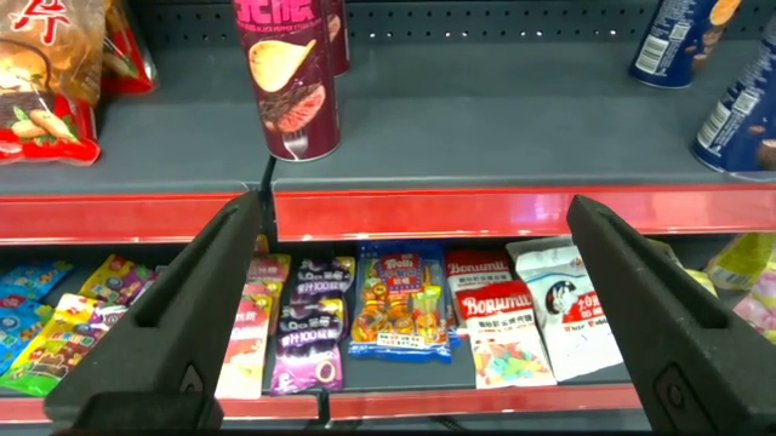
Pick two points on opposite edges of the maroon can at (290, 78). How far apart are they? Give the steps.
Actual size: about 5.9 cm
Edge pixels: (253, 82), (333, 75)
Apparent size = sqrt((333 - 253)^2 + (82 - 75)^2) = 80 px
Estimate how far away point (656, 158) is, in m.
0.34
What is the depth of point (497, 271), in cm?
72.6
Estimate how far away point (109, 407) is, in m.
0.06
